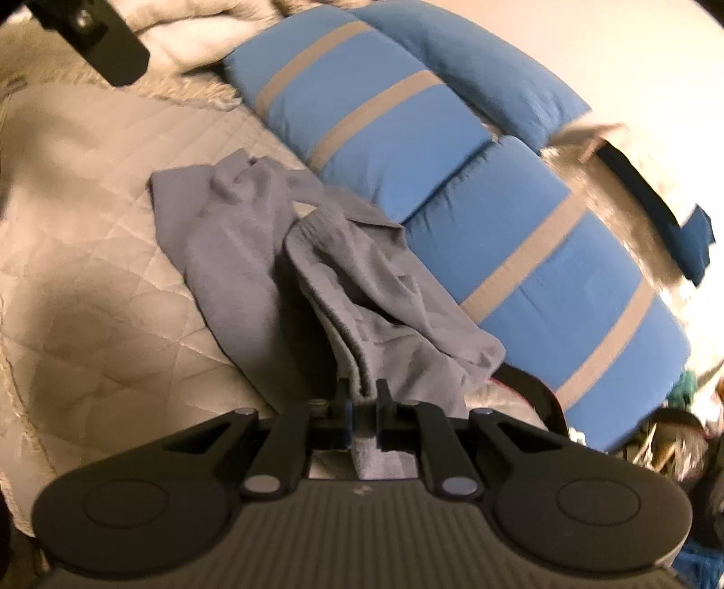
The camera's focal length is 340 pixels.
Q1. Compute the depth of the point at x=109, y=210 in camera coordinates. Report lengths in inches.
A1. 8.6

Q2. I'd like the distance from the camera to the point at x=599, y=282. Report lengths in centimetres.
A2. 44.3

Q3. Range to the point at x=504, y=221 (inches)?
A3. 19.4

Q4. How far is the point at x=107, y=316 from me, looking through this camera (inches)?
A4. 6.5

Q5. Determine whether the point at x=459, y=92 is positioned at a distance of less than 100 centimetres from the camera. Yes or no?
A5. Yes.

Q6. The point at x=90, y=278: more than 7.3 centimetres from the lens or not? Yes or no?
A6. Yes.

